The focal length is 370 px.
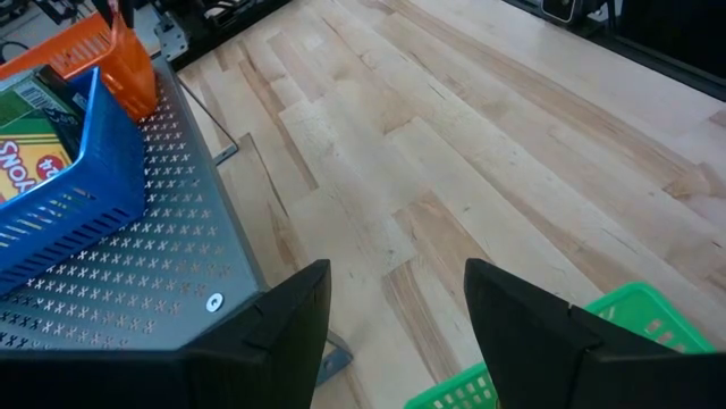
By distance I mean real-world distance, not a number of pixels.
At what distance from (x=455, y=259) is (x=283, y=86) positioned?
1.174 ft

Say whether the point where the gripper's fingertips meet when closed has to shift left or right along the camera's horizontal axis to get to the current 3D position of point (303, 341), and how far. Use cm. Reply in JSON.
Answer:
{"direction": "left", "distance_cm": 2.3}

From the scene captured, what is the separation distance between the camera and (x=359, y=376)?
0.891ft

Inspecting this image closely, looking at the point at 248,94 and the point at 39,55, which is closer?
the point at 39,55

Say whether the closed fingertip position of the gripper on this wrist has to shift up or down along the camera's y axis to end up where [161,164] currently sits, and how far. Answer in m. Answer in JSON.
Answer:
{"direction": "up", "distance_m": 0.051}

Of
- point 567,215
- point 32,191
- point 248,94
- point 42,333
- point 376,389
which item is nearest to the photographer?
point 32,191

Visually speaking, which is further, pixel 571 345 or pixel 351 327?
pixel 351 327

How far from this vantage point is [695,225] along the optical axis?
0.834ft

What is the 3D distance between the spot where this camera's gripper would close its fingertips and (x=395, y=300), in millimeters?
193

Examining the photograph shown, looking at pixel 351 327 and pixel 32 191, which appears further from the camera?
pixel 351 327

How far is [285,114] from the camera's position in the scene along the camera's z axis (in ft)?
1.568

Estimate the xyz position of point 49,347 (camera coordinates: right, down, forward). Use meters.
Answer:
(-0.174, 0.076, 0.199)

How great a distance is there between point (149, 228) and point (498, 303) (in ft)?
0.717

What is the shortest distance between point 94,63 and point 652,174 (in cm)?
42.1

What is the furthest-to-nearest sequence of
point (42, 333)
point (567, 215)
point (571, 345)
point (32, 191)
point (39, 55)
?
point (39, 55)
point (567, 215)
point (42, 333)
point (32, 191)
point (571, 345)

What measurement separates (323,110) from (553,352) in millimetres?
425

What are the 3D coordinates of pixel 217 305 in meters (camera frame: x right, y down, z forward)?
(-0.073, 0.047, 0.179)

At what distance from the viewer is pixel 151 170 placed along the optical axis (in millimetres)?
260

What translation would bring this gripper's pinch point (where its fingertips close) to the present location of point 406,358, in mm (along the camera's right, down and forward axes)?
(19, 91, 158)

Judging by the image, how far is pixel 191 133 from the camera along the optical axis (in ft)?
0.887

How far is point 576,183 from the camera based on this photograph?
299 millimetres

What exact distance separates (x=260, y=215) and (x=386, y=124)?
0.169 m

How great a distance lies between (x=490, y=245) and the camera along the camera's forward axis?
294 mm

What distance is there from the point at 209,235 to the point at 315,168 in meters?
0.209

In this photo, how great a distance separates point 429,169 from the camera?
13.96 inches

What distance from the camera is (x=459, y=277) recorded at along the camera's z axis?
288 millimetres

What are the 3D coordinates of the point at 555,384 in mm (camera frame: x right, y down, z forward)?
(34, 32, 65)
